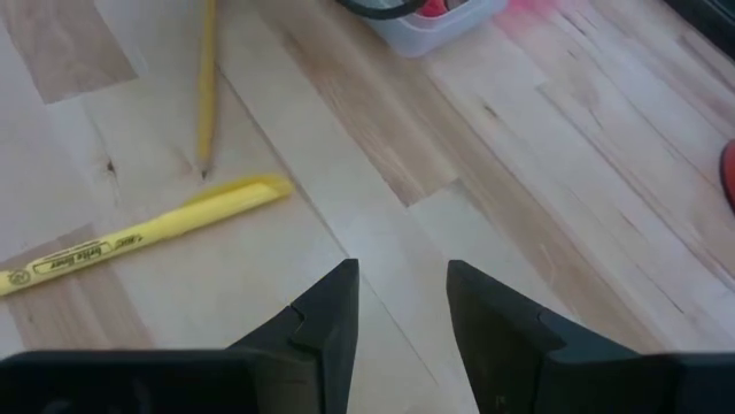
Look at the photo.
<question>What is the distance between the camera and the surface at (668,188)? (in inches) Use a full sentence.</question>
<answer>The surface at (668,188) is at a depth of 10.7 inches.</answer>
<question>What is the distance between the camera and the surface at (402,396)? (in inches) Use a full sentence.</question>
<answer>The surface at (402,396) is at a depth of 6.7 inches.</answer>
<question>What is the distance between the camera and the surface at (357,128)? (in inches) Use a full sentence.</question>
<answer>The surface at (357,128) is at a depth of 9.1 inches.</answer>
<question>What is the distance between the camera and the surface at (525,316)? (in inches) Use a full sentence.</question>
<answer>The surface at (525,316) is at a depth of 2.8 inches.</answer>
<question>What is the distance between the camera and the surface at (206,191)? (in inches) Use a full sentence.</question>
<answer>The surface at (206,191) is at a depth of 7.6 inches.</answer>
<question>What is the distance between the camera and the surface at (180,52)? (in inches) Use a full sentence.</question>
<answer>The surface at (180,52) is at a depth of 8.9 inches.</answer>
